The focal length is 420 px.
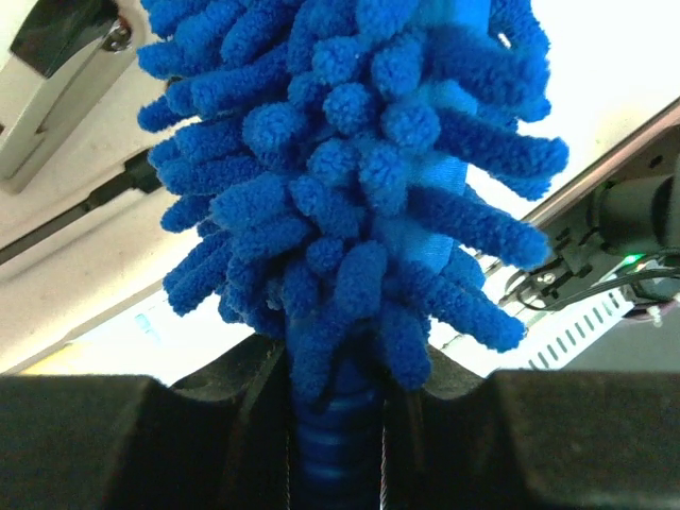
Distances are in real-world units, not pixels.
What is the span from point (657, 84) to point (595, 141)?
8.1cm

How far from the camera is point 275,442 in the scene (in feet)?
0.270

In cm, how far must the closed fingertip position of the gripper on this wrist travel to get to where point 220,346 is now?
19.2

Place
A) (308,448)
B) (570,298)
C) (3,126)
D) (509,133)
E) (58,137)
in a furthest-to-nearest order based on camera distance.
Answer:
(570,298) > (58,137) > (3,126) > (308,448) > (509,133)

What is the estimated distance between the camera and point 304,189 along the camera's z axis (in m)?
0.080

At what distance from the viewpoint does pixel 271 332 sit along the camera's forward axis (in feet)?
0.335

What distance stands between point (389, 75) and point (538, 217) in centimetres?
33.3

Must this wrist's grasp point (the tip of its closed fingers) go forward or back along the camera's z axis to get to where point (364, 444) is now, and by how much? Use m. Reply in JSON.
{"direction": "back", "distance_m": 0.055}

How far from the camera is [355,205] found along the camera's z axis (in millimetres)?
82

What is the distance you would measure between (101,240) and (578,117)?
402 mm

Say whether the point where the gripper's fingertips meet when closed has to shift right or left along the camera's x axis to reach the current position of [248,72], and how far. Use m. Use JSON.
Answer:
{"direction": "left", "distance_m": 0.017}

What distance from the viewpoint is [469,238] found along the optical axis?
3.06 inches

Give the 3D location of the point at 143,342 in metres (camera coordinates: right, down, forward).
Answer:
(-0.142, 0.064, 0.300)

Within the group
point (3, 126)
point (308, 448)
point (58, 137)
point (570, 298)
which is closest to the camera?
point (308, 448)

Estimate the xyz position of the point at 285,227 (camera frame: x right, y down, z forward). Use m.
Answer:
(-0.011, -0.005, 0.084)

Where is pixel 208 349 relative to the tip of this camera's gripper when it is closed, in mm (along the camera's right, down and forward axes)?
(-96, 53, 161)

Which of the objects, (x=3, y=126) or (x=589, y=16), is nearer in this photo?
(x=3, y=126)

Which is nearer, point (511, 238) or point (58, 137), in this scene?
point (511, 238)

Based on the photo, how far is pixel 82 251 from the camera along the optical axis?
301mm

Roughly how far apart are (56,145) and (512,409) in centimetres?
34.5

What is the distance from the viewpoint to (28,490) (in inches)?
1.13

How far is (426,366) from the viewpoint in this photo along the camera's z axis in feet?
0.257

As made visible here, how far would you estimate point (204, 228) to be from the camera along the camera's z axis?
4.48 inches

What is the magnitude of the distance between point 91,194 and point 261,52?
0.252 meters

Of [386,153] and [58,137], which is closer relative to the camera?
[386,153]

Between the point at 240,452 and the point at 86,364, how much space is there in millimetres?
295

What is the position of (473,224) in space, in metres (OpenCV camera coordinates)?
(0.025, -0.006, 0.077)
